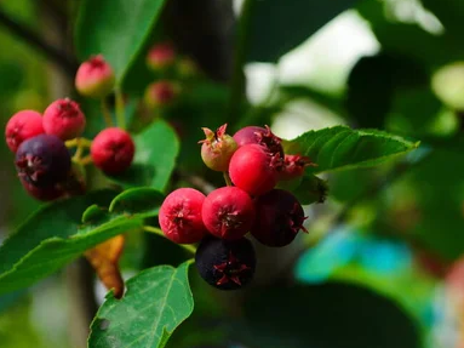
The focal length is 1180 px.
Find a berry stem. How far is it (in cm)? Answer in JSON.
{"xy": [162, 234], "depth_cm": 20.4}
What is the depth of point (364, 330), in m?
0.30
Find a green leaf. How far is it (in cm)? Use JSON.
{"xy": [332, 332], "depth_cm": 29.5}
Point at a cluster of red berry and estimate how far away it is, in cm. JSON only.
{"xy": [238, 205], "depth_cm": 18.9}
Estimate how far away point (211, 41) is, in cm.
32.7
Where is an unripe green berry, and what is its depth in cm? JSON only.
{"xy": [218, 149], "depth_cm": 19.7}
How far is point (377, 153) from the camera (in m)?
0.19
